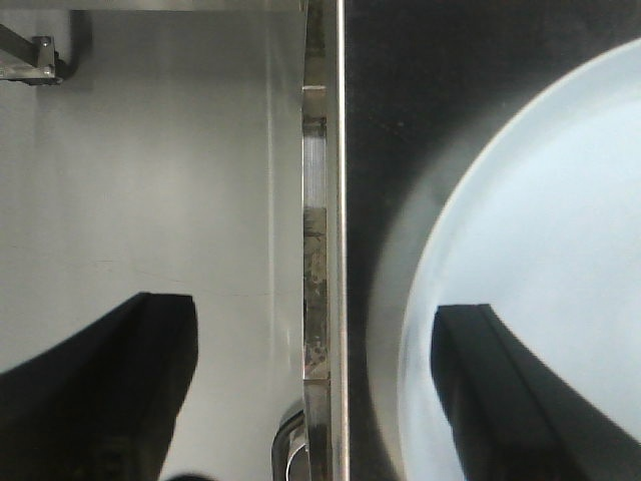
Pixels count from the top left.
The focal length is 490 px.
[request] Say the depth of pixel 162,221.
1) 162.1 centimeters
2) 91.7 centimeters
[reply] 2
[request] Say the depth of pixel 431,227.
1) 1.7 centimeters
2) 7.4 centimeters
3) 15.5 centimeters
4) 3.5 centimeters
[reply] 3
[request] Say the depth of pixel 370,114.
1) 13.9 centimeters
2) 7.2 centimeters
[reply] 1
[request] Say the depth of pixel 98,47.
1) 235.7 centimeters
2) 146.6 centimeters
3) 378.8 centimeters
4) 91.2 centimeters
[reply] 4
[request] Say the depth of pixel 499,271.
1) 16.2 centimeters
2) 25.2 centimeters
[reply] 1
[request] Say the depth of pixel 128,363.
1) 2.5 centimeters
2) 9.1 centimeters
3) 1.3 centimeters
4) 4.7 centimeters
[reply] 2
